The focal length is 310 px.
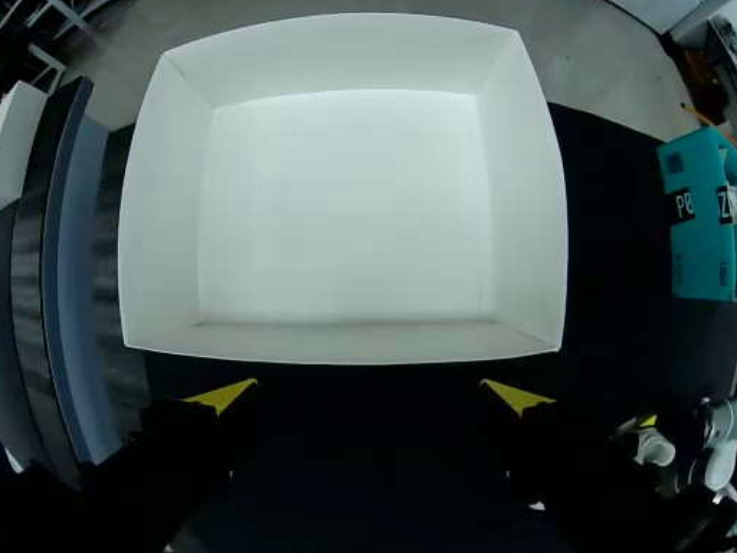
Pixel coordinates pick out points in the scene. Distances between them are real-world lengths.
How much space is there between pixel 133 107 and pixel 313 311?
45.3 centimetres

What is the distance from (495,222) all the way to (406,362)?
0.217 metres

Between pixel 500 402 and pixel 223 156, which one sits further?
pixel 223 156

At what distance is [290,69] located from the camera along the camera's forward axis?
29.1 centimetres

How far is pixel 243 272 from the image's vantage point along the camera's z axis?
0.346m

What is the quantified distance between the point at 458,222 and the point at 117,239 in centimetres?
49.8

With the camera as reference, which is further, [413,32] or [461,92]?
[461,92]

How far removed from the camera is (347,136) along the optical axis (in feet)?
1.128

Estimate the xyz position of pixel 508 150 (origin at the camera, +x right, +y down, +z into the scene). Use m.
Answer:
(0.151, -0.135, 0.283)

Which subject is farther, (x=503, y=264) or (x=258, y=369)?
(x=258, y=369)

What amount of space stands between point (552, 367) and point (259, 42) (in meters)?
0.533

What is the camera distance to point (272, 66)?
0.919 ft

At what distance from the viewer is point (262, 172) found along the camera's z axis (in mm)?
344

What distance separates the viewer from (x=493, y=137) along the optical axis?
31.7cm

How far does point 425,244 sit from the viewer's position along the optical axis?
0.347m

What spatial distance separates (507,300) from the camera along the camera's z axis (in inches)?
12.32

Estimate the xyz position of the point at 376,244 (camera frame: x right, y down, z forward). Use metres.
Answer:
(0.009, -0.037, 0.346)
